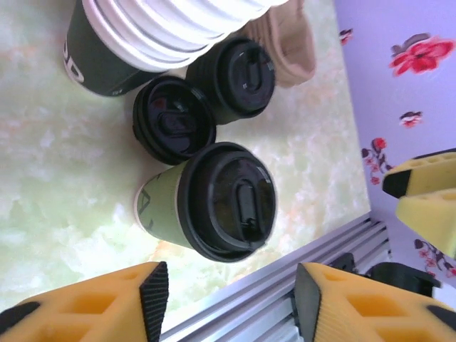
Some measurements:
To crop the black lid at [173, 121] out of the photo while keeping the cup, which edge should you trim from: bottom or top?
top
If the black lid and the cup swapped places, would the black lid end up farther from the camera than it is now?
no
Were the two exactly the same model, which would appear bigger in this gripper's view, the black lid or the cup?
the cup
